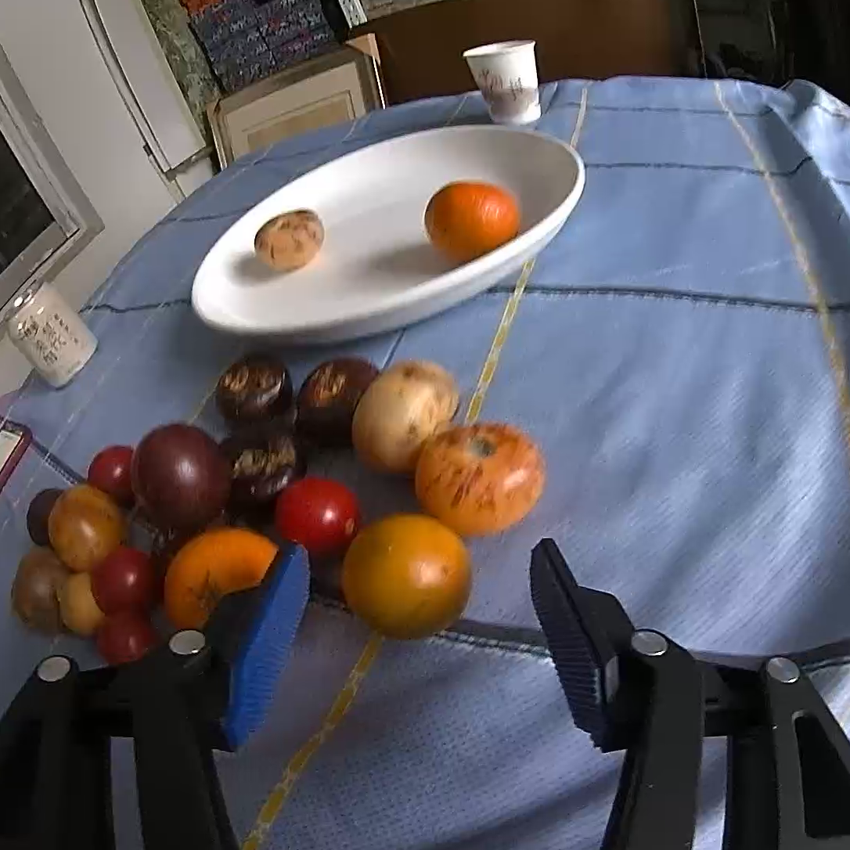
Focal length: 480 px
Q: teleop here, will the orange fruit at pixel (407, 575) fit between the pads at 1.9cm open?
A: no
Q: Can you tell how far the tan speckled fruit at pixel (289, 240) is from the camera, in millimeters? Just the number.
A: 280
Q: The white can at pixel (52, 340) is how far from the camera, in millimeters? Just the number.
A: 323
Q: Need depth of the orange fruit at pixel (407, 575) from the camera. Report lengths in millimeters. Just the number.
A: 126
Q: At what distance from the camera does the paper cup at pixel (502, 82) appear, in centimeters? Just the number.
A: 37.6
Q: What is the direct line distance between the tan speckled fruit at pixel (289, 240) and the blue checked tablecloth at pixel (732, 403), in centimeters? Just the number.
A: 26.0
